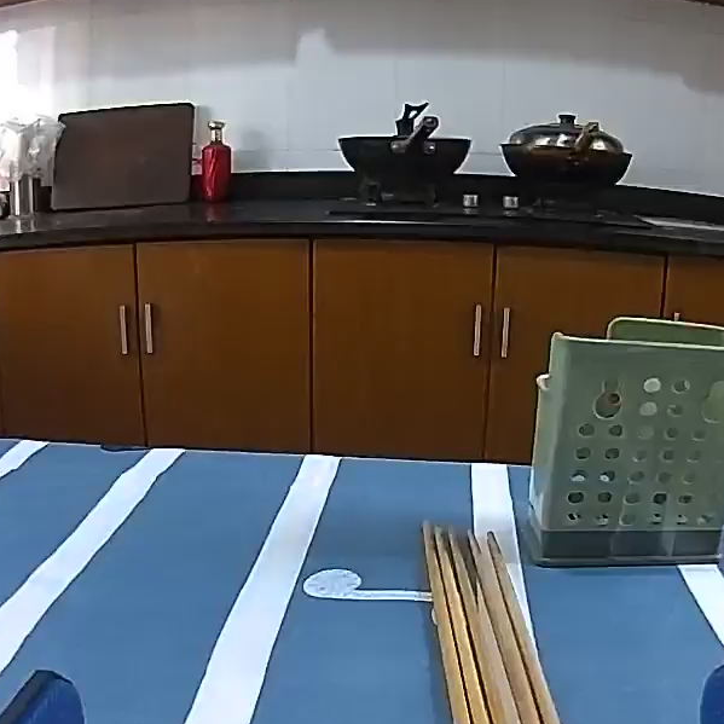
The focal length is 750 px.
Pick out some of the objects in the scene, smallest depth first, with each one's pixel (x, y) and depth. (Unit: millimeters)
black wok: [399, 161], 1608 mm
red bottle: [215, 155], 1871 mm
dark cutting board: [127, 156], 1880 mm

